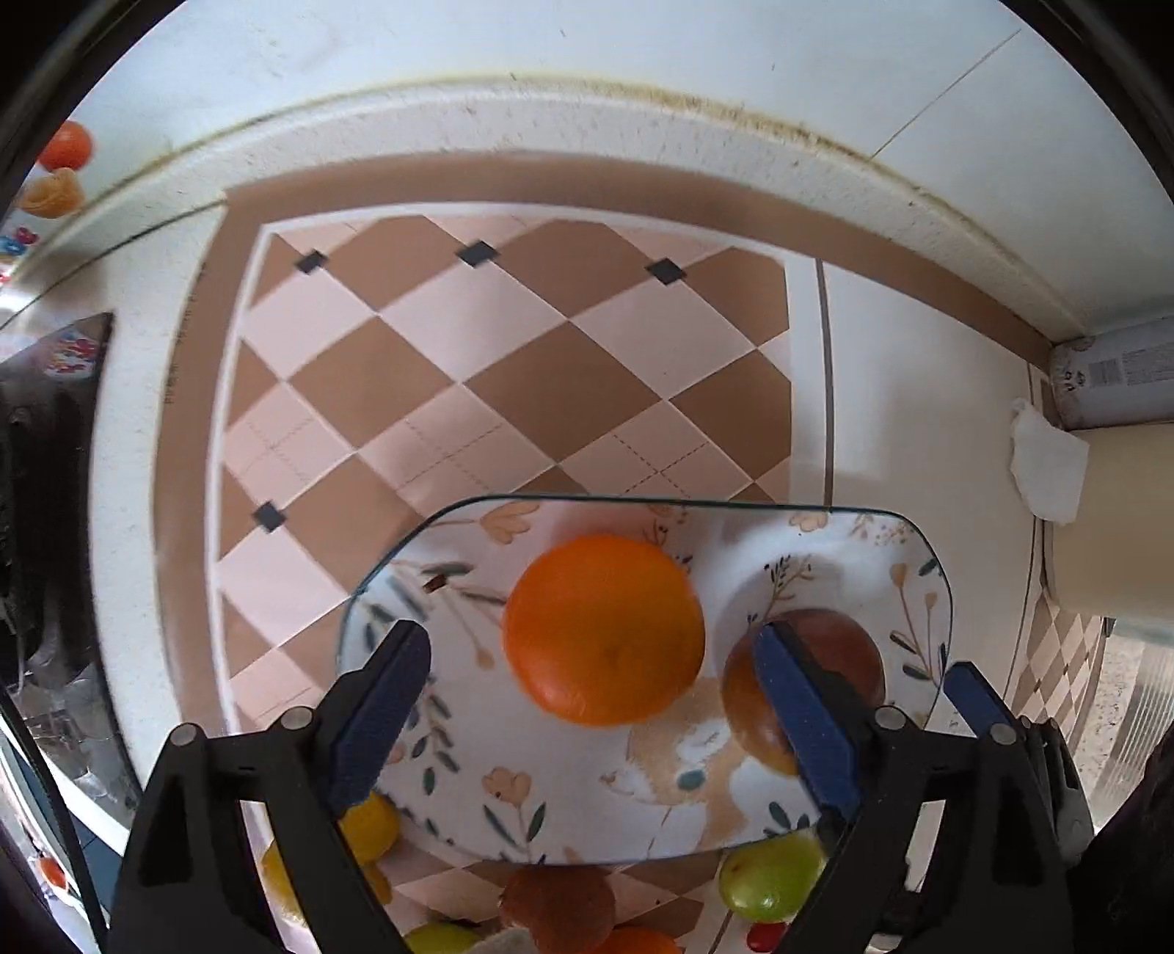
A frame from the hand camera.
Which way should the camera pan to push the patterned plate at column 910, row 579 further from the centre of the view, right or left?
left

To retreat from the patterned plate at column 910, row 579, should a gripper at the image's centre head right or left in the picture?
left

